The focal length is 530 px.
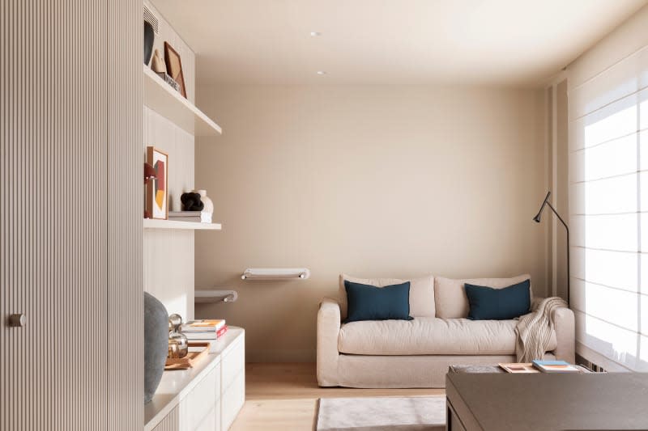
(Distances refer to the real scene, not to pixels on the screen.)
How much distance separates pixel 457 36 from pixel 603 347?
258 cm

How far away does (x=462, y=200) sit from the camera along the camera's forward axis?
533 cm

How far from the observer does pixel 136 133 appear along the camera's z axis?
6.09 ft

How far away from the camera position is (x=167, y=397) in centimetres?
229

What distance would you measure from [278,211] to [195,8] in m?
2.31

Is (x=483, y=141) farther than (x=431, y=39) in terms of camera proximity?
Yes

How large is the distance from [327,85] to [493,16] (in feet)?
6.74

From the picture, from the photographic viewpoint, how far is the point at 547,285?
209 inches

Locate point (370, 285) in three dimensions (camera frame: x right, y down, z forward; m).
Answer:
(0.42, 0.63, 4.86)

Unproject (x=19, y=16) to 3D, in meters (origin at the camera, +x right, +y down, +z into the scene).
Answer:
(-0.65, -0.42, 1.14)

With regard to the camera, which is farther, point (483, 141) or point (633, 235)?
point (483, 141)

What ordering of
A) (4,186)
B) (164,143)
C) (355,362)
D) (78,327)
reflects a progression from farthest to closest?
1. (355,362)
2. (164,143)
3. (78,327)
4. (4,186)

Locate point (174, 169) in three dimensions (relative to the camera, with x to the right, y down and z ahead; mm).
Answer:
(-1031, -318, 3674)

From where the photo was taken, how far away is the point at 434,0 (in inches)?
132

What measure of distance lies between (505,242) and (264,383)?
2713mm

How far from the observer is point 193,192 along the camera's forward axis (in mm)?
3754

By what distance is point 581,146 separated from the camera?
443cm

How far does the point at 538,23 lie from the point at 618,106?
833 millimetres

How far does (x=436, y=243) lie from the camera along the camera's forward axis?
5.31 metres

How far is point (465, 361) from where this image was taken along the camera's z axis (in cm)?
430

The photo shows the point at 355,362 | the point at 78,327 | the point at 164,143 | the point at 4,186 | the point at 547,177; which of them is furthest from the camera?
the point at 547,177

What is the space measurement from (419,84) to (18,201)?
184 inches
